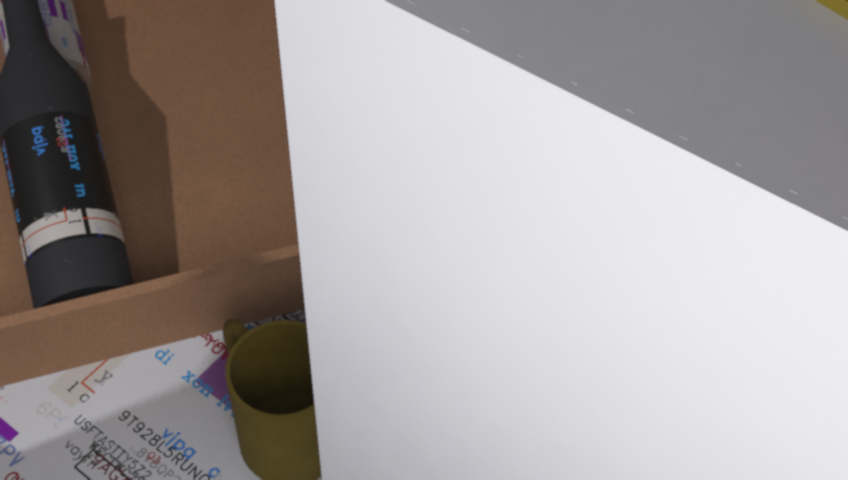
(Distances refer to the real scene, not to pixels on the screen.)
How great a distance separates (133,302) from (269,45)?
0.33 m

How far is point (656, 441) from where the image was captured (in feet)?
1.69

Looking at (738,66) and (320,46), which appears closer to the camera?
(738,66)

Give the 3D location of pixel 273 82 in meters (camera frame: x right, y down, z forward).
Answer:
(-0.133, -0.139, 1.246)

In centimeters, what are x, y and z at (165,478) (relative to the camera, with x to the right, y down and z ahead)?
(-18.8, 17.3, 102.6)

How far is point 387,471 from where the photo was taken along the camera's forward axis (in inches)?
27.03

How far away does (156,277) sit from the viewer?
1.12 meters

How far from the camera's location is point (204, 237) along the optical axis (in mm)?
1148

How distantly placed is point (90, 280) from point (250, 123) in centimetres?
24.5

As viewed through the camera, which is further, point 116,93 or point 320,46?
point 116,93

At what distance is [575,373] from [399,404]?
0.13 metres

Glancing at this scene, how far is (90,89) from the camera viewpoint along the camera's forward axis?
1.24 meters

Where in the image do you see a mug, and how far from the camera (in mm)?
(277, 389), 1055 mm

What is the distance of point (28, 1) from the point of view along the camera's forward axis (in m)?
1.15

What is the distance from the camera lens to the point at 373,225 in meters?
0.53

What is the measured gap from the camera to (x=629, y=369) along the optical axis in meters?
0.49

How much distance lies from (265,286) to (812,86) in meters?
0.71

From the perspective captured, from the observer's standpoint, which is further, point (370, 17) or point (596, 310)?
point (596, 310)
